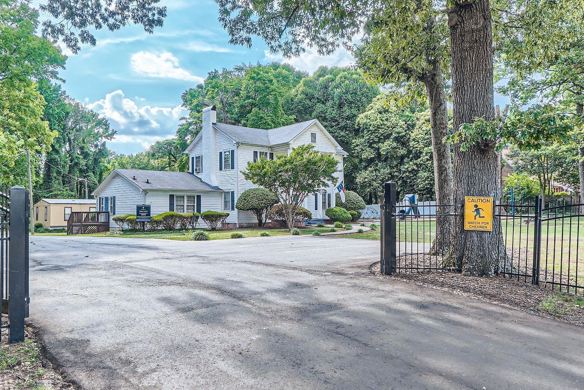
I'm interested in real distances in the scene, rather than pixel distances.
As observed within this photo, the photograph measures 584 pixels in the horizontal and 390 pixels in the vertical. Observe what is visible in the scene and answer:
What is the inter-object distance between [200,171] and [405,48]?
23.8 metres

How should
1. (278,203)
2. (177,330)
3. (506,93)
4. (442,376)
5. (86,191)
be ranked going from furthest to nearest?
1. (86,191)
2. (278,203)
3. (506,93)
4. (177,330)
5. (442,376)

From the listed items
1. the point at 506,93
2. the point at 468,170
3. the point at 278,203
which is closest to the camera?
the point at 468,170

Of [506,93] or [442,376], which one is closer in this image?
[442,376]

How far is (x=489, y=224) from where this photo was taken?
7868mm

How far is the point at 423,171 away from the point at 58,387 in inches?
1529

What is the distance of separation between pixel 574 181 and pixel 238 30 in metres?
43.2

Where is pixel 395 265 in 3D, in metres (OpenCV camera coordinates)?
(2.23, 1.55, 8.90)

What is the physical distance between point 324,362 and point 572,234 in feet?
70.4

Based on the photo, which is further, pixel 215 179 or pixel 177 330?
pixel 215 179

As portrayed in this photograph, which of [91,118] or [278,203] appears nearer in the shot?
[278,203]

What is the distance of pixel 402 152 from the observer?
40.2m

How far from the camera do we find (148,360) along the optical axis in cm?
389

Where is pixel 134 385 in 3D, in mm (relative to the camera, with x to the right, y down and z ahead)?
(-1374, 1658, 3360)

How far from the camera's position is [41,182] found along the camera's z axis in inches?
1884

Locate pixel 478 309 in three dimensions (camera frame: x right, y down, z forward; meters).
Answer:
(2.74, 1.70, 6.11)

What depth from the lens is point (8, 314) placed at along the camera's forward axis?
4.83 metres

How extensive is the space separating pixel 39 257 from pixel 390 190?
34.4 ft

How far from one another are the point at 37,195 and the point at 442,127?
51.0 metres

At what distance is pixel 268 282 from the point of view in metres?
7.78

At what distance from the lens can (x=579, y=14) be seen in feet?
43.1

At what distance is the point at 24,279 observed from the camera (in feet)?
14.4

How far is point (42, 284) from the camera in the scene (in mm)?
7308
